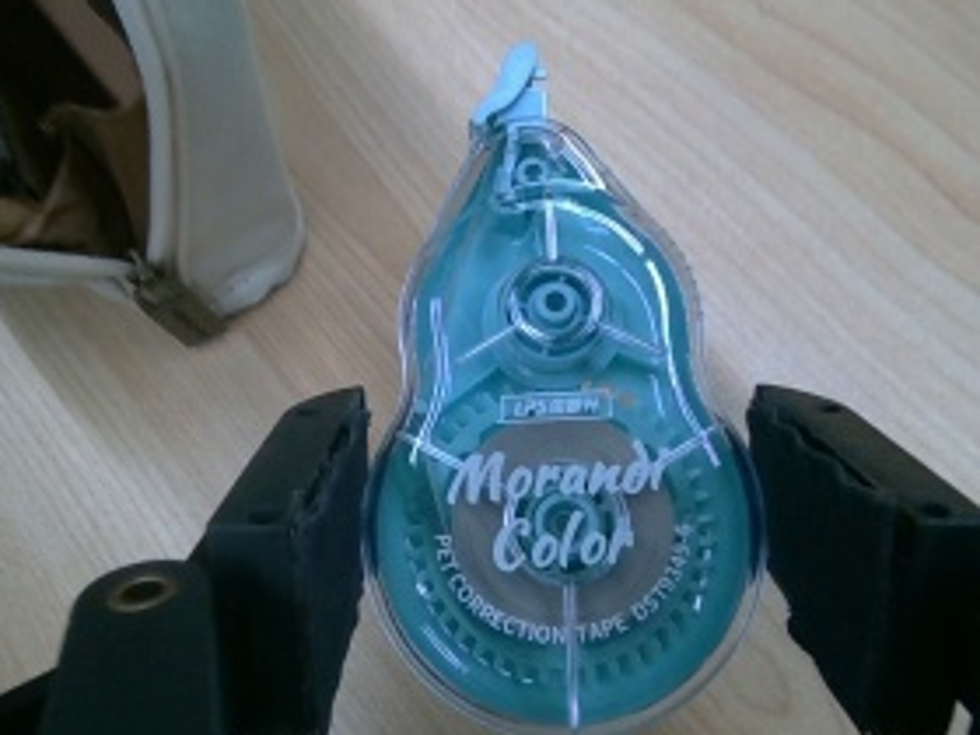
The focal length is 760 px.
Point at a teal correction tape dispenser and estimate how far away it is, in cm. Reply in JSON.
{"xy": [561, 537], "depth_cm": 8.2}
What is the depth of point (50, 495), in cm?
15.7
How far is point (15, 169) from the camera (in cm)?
12.0
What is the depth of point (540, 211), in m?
0.090
